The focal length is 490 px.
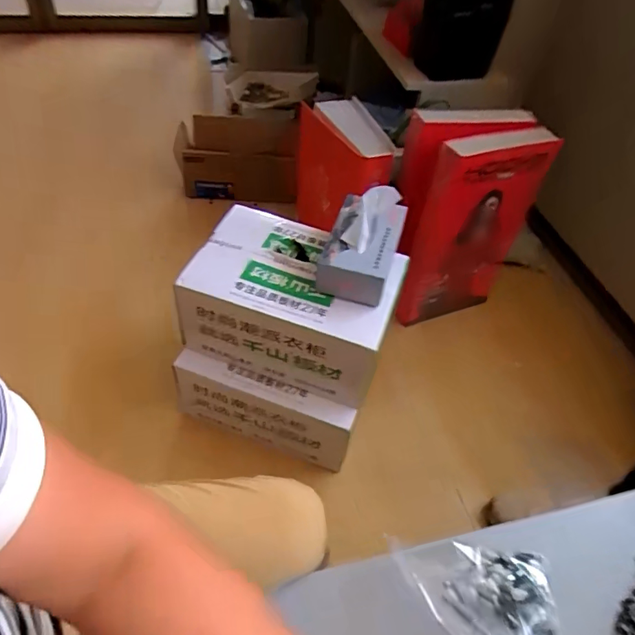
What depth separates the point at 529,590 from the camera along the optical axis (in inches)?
19.49

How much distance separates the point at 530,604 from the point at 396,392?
75.0cm

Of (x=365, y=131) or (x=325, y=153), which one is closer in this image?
(x=325, y=153)

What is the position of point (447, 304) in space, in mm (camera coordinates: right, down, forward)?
(349, -35, 1315)

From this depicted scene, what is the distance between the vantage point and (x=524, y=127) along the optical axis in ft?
3.627

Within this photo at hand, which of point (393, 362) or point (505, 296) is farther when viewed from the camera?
point (505, 296)

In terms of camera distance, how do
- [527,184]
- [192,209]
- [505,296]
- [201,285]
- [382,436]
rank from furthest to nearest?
[192,209]
[505,296]
[382,436]
[527,184]
[201,285]

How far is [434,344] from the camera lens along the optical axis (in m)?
1.270

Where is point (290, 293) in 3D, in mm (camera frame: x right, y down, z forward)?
(-49, -42, 867)

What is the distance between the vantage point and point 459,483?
1115 millimetres

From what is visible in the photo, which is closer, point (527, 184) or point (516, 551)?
point (516, 551)

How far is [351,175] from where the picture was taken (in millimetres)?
1206

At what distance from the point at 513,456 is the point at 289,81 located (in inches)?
58.29

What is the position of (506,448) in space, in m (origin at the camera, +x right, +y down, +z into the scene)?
(0.440, 0.305, 1.144)

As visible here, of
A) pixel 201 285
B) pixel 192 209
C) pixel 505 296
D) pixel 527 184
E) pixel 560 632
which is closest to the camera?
pixel 560 632

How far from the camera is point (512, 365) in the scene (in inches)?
50.39

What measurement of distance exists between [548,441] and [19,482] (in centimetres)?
116.7

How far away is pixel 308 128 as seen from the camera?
1.318 meters

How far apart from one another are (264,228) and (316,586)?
65.5cm

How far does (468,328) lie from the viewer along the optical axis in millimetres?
1309

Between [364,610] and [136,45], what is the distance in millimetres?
2645

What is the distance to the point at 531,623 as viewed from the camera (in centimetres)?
47.7

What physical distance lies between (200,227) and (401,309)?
0.798 meters
